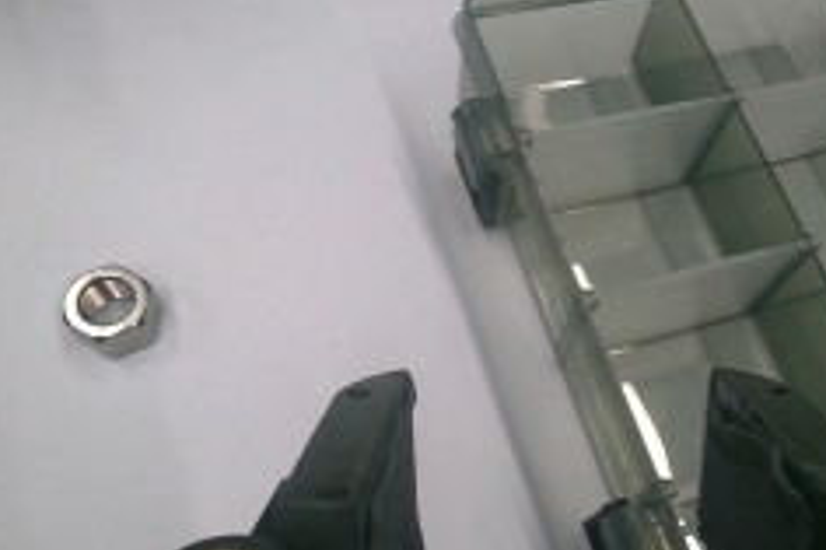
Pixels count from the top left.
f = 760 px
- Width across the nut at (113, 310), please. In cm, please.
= 2.5
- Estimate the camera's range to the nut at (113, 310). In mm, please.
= 208
